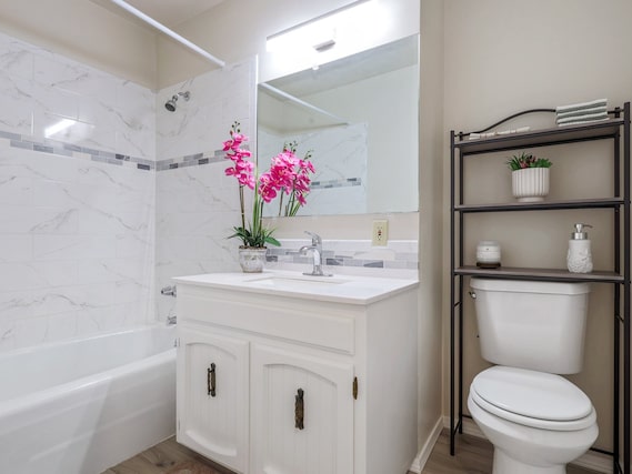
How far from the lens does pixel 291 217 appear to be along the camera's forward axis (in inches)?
82.6

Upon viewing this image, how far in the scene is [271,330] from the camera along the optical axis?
1.41 m

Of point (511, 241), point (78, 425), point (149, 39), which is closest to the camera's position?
point (78, 425)

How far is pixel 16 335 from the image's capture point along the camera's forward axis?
6.51 ft

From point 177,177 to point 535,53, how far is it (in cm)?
214

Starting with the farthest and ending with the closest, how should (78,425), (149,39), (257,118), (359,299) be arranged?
(149,39), (257,118), (78,425), (359,299)

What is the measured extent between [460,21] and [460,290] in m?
1.35

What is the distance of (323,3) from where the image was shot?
1.95m

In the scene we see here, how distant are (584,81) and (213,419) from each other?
2136 millimetres

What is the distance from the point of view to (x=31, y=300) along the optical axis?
80.6 inches

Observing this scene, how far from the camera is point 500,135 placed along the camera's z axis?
1670 millimetres

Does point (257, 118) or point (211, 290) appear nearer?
point (211, 290)

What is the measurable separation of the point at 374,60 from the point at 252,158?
2.74ft

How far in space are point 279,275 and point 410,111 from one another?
989mm

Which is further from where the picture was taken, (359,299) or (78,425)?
(78,425)

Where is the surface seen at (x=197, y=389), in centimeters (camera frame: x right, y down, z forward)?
(-52, 66, 165)

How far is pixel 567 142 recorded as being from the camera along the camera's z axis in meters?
1.72

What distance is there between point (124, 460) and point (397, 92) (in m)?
2.08

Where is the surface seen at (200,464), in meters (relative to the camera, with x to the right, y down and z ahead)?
(-0.52, 1.01, 1.69)

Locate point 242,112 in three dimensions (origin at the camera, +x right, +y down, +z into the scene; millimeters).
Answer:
(-437, -738, 2263)

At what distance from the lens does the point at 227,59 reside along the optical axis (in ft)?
7.67

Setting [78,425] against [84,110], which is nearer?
[78,425]

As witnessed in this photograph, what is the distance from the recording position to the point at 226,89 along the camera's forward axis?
2.33 metres
